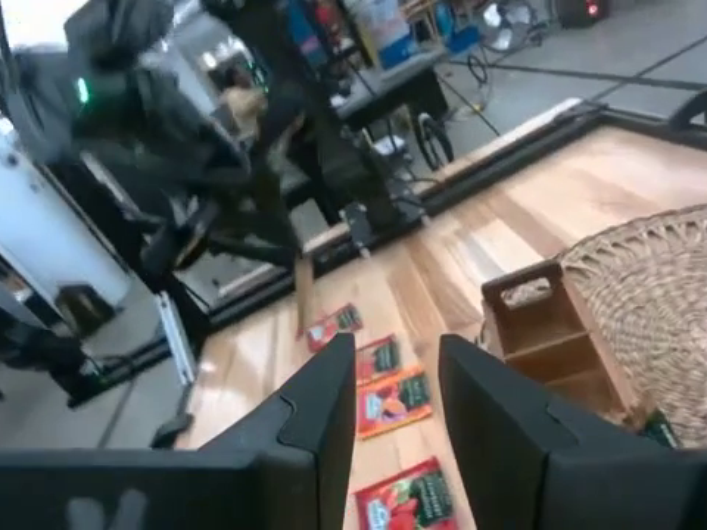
Does the surface at column 189, row 445 appear deeper in the image than the surface at column 609, row 34? Return a boolean.

false

Camera-to-surface at column 662, row 189 range? Use centimeters.

The depth is 53.1 cm.

Compared with the surface at column 168, row 421, is the surface at column 329, row 281 farther from the camera? Return a boolean.

true

Report the depth value at the surface at column 145, row 128. Use centimeters.

Close to 35.9 cm.

Quick one: depth of the surface at column 44, row 206? Use centimeters.

Looks like 376.3 cm.

Quick check: how far is the surface at column 44, row 206 from the surface at column 609, row 34? Use centimeters.

Approximately 464.9 cm.

